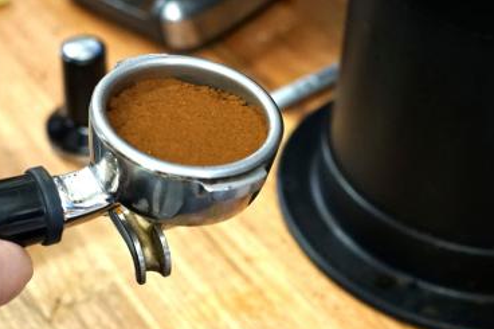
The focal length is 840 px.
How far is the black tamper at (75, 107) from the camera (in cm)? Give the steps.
Edges: (88, 35), (64, 154)
True size ≈ 8.5 cm
Size in pixels = √((88 - 64)² + (154 - 35)²) = 121 px
Distance = focal length · true size / size in pixels = 840 · 8.5 / 121 = 59.0 cm
